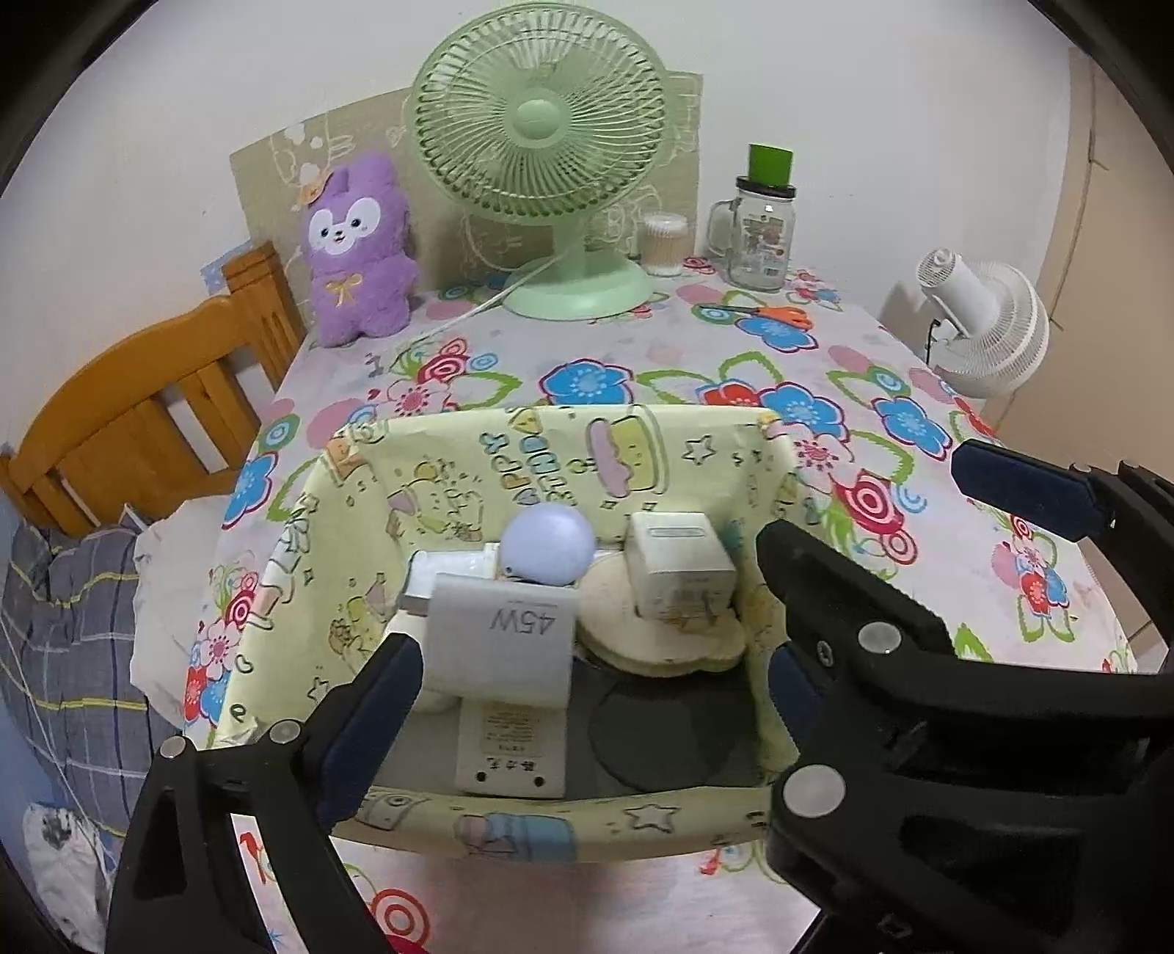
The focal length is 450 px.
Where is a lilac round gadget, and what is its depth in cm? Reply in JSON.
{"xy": [548, 544], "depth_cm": 20.0}
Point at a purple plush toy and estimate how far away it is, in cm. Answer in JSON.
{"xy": [360, 269], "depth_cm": 38.0}
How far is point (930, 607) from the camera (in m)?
0.212
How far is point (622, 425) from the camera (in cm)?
17.8
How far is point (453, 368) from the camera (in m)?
0.380
